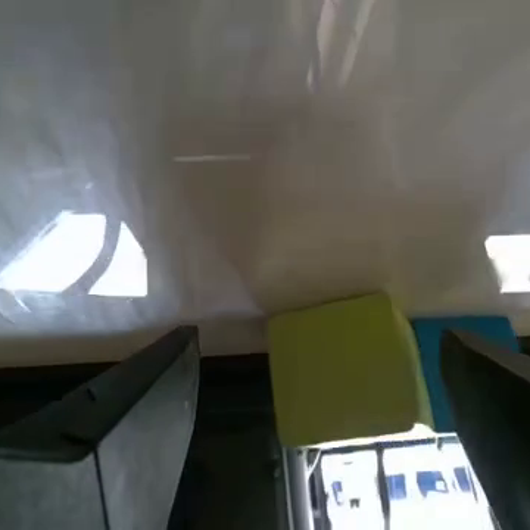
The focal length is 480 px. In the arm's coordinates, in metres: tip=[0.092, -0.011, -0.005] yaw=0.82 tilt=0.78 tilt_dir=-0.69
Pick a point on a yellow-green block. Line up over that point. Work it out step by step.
Yellow-green block: at (348, 370)
Where the gripper would land: (313, 299)
Gap right in the image ~ 0.008 m
Gap up in the image ~ -0.007 m
Image right, in the arm's axes = (cos(yaw), sin(yaw)) = (cos(0.82), sin(0.82)) = (0.682, 0.731)
Image up, in the arm's axes = (-sin(yaw), cos(yaw)) = (-0.731, 0.682)
Move = gap right * image right + gap up * image up = 0.008 * (0.682, 0.731) + (-0.007) * (-0.731, 0.682) = (0.011, 0.001) m
New position = tip + move = (0.092, -0.011) + (0.011, 0.001) = (0.103, -0.010) m
Length of the move = sqrt(0.011**2 + 0.001**2) = 0.011 m
Lined up before moving (within 0.02 m)? 0.011 < 0.02, so yes
